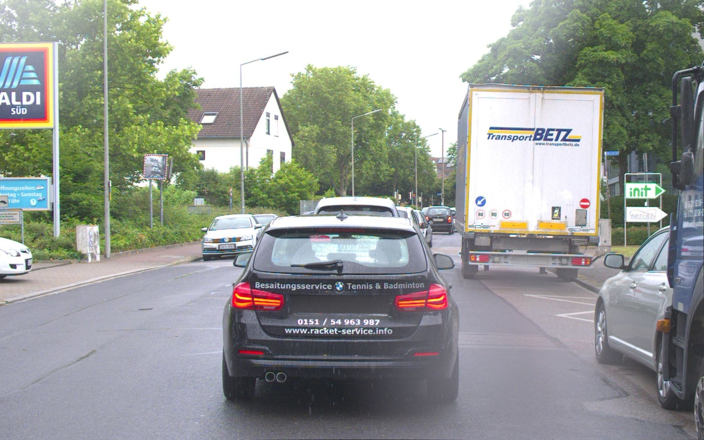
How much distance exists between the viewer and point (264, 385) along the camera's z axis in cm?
870

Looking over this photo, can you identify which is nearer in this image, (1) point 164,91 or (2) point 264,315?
(2) point 264,315

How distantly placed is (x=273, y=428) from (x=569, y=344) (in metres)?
6.37

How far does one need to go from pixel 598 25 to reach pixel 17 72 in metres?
25.8

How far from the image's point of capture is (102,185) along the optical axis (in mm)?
42909

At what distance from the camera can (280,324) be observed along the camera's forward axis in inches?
341

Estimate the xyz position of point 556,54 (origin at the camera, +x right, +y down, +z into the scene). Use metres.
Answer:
(8.78, -6.77, 53.26)

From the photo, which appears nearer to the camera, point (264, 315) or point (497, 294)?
point (264, 315)

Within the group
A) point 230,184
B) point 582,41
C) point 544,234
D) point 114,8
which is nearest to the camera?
point 544,234

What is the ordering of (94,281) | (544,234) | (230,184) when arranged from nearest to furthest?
(544,234)
(94,281)
(230,184)

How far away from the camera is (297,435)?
28.0ft

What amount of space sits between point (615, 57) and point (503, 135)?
28.9m

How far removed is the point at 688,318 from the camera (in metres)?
8.07

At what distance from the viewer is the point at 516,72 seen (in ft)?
194

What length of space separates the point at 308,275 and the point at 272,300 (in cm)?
30

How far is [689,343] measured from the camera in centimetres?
814

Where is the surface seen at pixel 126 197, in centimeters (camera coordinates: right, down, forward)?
(-815, -64, 4592)

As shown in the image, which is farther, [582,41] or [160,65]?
[582,41]

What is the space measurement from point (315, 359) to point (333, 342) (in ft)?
0.56

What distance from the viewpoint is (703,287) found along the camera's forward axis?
761cm

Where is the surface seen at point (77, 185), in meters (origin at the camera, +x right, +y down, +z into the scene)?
(-9.21, -1.02, 42.53)

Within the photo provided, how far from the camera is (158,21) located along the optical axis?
49183mm

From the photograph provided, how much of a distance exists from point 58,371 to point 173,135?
37932 mm
